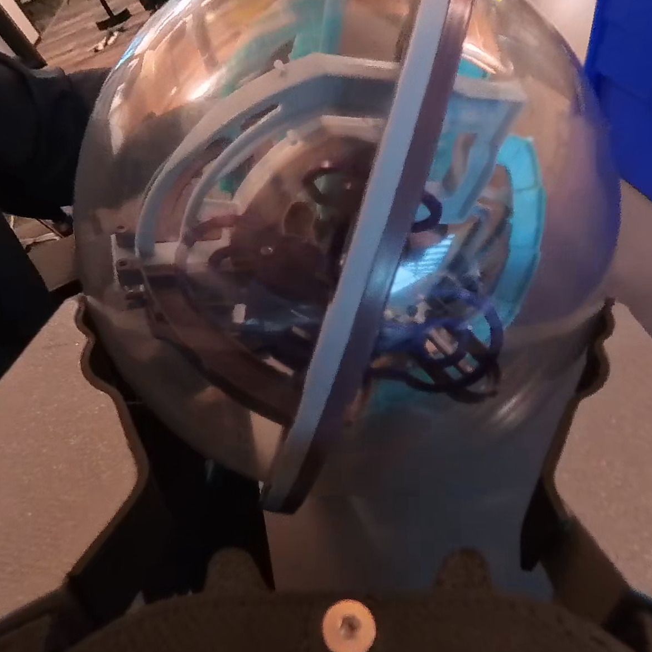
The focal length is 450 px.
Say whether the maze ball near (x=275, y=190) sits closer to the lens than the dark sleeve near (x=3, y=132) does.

yes

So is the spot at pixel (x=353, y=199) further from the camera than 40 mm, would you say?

yes

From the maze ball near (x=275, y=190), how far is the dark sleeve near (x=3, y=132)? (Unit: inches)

roughly 14.1 in

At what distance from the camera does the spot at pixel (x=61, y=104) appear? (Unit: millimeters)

Estimated at 370 mm.

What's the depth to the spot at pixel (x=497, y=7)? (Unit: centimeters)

9.7 cm, roughly.

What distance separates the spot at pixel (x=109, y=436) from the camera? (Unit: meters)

0.080 m.

